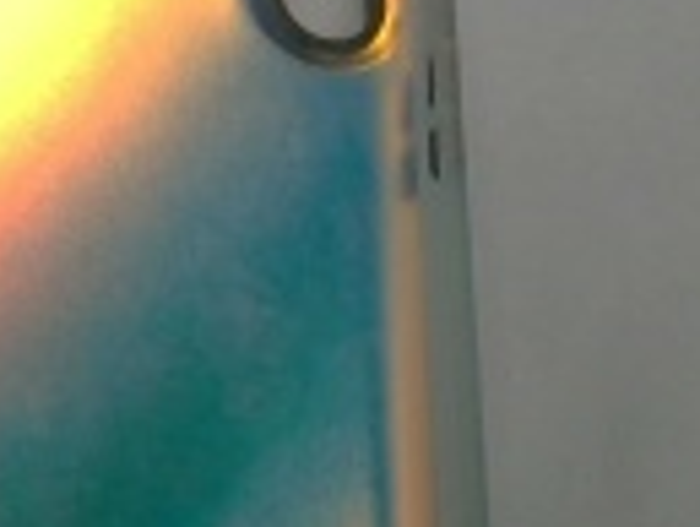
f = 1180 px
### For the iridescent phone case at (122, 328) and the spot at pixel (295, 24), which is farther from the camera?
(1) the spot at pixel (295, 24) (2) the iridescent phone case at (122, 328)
(1)

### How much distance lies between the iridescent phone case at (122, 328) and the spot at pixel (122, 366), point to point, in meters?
0.004 meters

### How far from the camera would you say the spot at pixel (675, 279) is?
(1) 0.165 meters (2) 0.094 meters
(1)

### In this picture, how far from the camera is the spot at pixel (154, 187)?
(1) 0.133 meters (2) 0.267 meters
(1)

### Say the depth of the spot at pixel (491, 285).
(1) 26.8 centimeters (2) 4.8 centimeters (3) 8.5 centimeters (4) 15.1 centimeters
(4)

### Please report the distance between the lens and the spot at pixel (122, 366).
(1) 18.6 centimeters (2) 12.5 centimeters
(2)

